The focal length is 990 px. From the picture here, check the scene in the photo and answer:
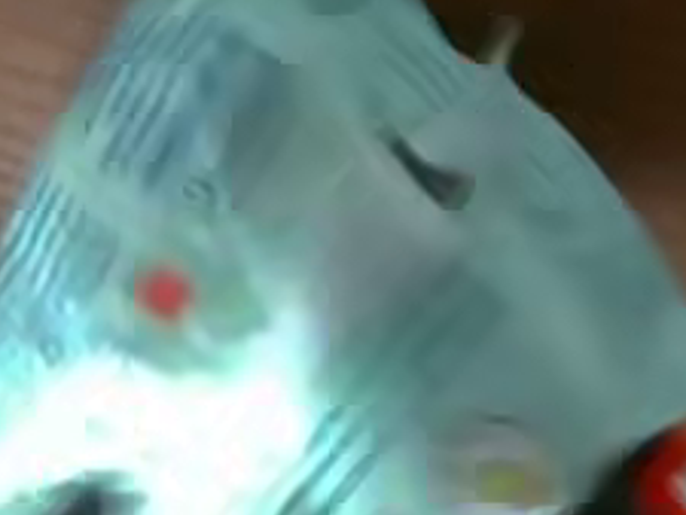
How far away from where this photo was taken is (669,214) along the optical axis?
0.126m

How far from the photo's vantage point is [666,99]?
121 mm

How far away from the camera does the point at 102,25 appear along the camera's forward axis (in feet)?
0.411

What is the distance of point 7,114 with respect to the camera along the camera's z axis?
0.129 metres

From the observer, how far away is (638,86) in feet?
0.398

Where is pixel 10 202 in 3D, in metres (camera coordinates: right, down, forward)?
(-0.045, -0.008, 0.133)

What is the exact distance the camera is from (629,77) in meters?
0.121

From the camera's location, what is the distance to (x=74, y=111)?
12.4cm

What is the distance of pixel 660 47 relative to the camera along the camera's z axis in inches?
4.71

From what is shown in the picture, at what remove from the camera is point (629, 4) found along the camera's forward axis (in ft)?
0.388
